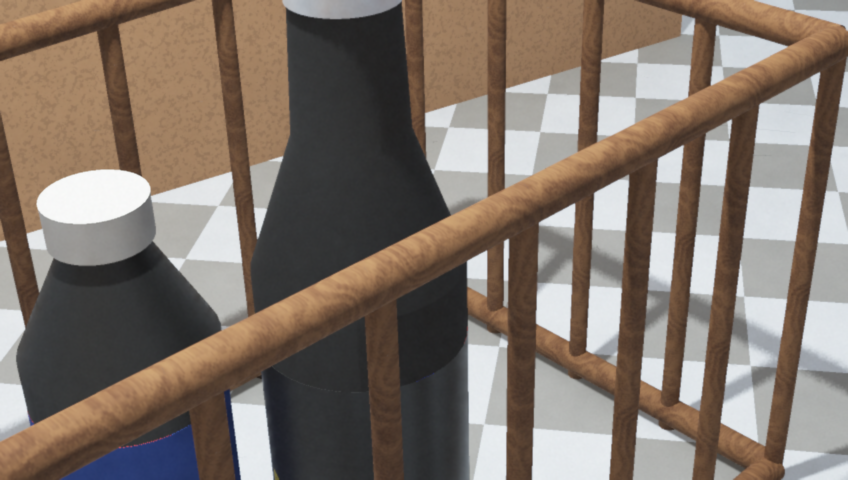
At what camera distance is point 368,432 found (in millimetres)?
344

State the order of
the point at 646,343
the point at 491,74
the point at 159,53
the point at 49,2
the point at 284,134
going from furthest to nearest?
the point at 284,134 > the point at 159,53 > the point at 49,2 > the point at 646,343 > the point at 491,74

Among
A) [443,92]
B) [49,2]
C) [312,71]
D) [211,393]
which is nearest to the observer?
[211,393]

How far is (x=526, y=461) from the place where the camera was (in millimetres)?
338

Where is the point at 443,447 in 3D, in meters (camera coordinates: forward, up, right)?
(0.360, -0.059, 0.006)

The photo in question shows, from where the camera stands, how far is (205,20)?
0.65m

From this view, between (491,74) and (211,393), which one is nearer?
(211,393)

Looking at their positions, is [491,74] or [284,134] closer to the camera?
[491,74]

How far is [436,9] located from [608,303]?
0.765 ft

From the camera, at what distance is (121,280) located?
13.52 inches

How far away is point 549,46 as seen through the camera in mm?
787

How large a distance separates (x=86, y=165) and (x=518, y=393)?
1.255 ft

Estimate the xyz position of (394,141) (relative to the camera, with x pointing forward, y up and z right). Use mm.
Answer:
(320, 25, -7)

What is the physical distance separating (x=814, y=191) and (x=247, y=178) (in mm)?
209

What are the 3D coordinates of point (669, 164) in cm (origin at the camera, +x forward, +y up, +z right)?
(69.1, 4.1, 13.4)

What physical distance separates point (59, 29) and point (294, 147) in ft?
0.41

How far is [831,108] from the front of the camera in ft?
1.28

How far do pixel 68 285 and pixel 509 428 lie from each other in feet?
0.41

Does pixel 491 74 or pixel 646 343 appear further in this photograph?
pixel 646 343

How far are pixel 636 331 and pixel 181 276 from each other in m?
0.13

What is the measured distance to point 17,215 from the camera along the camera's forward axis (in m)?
0.42

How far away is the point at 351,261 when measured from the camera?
322 millimetres

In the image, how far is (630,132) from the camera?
32.1 cm
